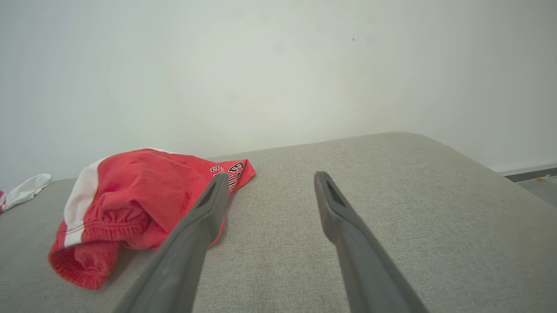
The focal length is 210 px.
far object point <191, 254> vs point <307, 140>:
Point <307, 140>
far object point <206, 53> vs point <181, 292>:
Point <206, 53>
far object point <170, 133> vs point <105, 278>:
Point <170, 133>
measured depth of point <481, 215>:
24.1 centimetres
